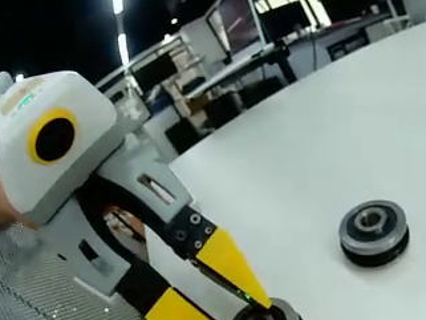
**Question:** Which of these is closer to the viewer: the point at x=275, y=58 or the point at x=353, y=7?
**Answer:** the point at x=275, y=58

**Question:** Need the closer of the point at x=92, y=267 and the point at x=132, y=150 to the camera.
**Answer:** the point at x=92, y=267

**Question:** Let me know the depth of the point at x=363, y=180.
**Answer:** about 20.6 centimetres

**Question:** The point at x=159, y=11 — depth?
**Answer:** about 401.6 centimetres

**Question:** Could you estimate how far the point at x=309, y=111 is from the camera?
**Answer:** about 42.5 centimetres

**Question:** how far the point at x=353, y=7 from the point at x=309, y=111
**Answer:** about 299.6 centimetres

